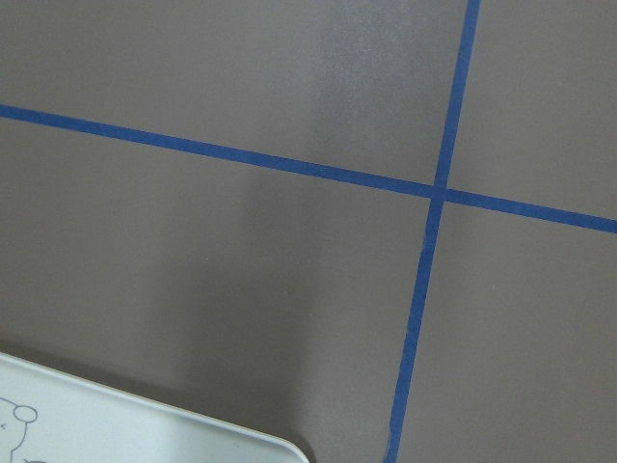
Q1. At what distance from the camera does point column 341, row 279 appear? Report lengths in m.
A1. 0.340 meters

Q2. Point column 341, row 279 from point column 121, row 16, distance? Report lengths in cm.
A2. 27.6 centimeters

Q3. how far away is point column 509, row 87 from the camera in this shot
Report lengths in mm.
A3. 344 millimeters

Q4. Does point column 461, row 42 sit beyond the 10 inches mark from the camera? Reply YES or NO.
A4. YES

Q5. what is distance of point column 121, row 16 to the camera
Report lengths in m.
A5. 0.360 meters

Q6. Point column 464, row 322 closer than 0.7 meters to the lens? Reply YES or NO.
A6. YES

